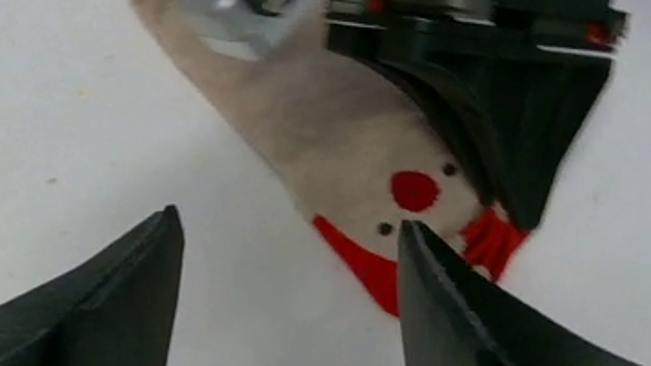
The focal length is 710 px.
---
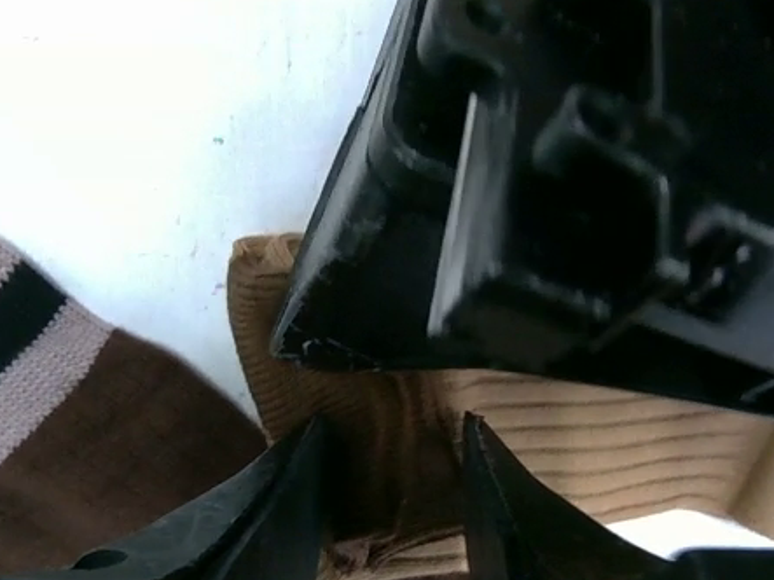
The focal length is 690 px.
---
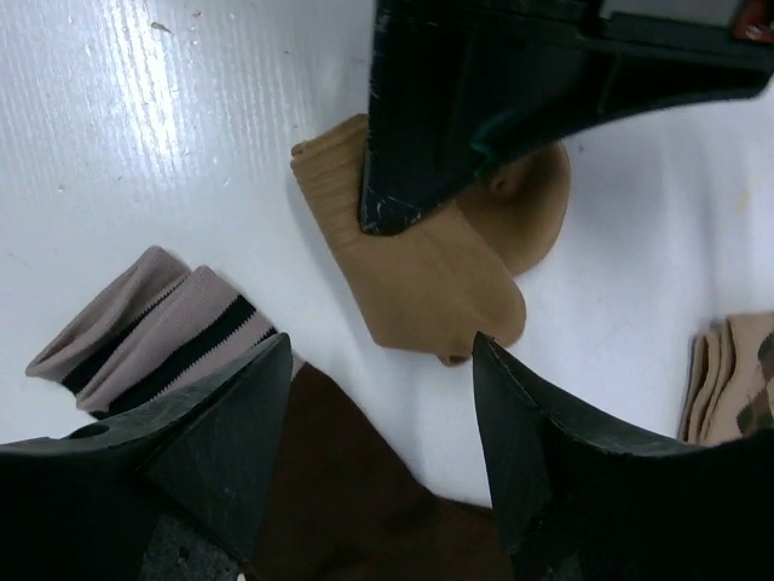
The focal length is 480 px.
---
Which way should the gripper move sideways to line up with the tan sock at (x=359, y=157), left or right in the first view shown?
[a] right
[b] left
a
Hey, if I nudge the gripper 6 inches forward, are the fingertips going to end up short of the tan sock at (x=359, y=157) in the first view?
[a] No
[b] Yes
a
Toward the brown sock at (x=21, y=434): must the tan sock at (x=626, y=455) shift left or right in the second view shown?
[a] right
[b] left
b
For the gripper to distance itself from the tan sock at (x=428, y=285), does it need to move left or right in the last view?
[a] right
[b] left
b
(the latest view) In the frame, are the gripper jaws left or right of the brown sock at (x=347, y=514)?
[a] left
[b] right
b
